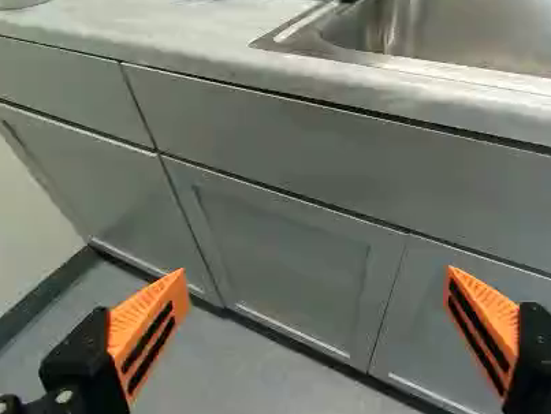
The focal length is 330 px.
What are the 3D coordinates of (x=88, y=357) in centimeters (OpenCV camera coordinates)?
(-6.1, 5.0, 11.6)

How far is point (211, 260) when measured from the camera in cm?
82.6

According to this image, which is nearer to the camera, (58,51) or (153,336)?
(153,336)

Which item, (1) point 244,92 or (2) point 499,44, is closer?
(1) point 244,92

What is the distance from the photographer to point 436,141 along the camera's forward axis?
12.70 inches

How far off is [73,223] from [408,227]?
118.0cm

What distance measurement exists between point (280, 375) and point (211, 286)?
33.3 cm

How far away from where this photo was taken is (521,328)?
11.3 cm

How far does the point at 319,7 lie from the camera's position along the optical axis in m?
0.513

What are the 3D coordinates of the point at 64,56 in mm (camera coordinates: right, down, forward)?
(-339, -244, 567)

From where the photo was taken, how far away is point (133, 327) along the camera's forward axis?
139mm

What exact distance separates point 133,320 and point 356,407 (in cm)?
93.4

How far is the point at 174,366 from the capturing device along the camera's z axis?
3.336 feet

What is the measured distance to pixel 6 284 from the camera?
1145mm

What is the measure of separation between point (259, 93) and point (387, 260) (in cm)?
31.0

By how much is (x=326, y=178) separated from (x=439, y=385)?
61.6 cm

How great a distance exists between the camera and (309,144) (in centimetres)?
41.3

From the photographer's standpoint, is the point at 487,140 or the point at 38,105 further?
the point at 38,105

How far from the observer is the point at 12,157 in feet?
3.408

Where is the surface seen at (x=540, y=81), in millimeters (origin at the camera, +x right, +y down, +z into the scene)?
(256, -122, 286)

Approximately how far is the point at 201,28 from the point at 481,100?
1.254 feet

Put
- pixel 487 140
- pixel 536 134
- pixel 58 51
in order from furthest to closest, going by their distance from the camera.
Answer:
1. pixel 58 51
2. pixel 487 140
3. pixel 536 134

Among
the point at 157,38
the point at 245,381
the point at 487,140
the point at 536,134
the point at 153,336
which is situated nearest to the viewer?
the point at 153,336
